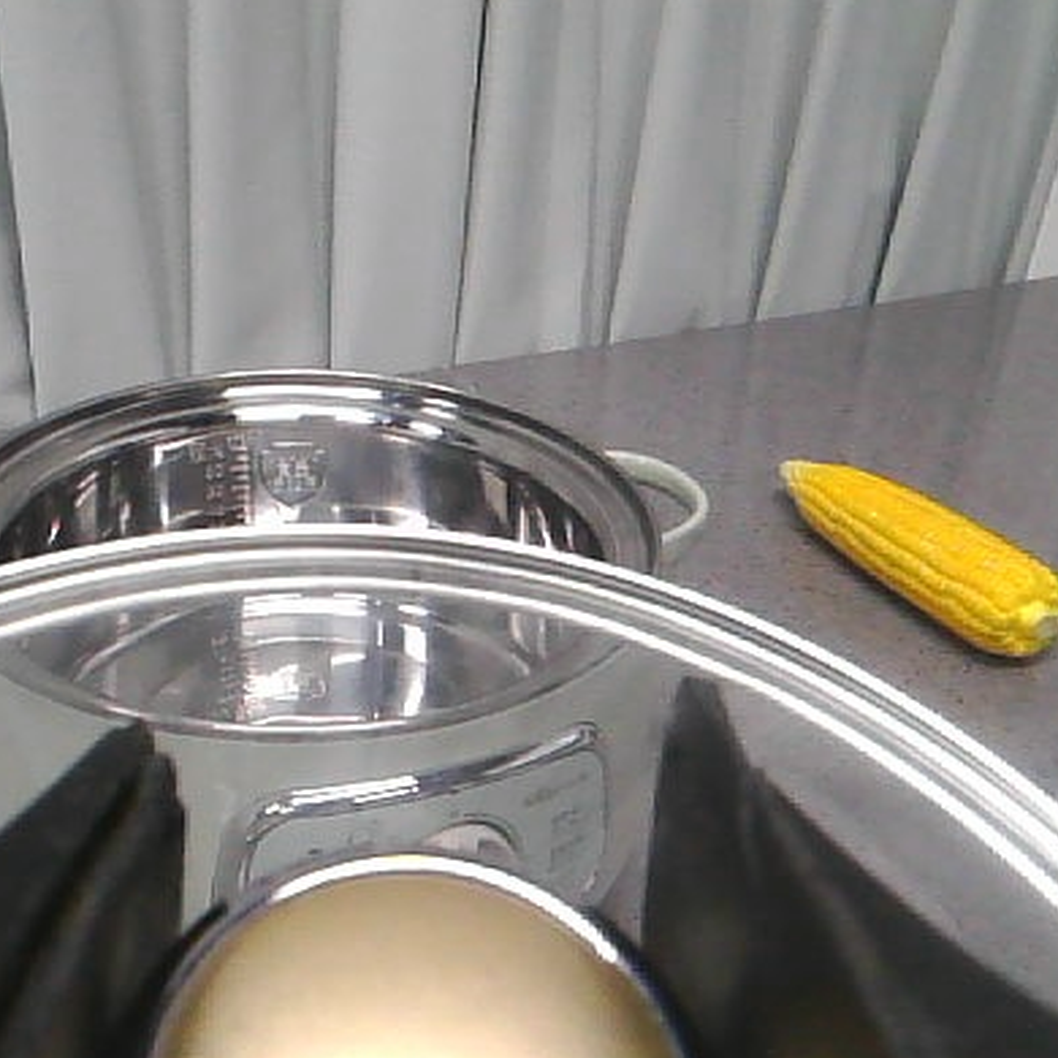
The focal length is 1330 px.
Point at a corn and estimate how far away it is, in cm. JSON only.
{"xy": [934, 554], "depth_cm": 64.0}
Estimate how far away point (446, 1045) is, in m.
0.092
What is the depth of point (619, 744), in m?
0.376
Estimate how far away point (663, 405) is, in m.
0.876
